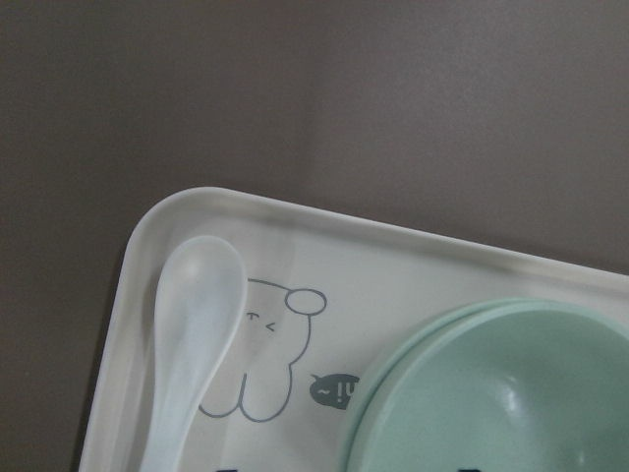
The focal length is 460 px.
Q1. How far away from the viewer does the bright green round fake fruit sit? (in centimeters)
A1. I don't see a bright green round fake fruit.

Q2. I want to know how far the white spoon is from the camera. (in centimeters)
A2. 19.0 cm.

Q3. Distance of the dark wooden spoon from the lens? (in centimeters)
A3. This image doesn't seem to have a dark wooden spoon in it.

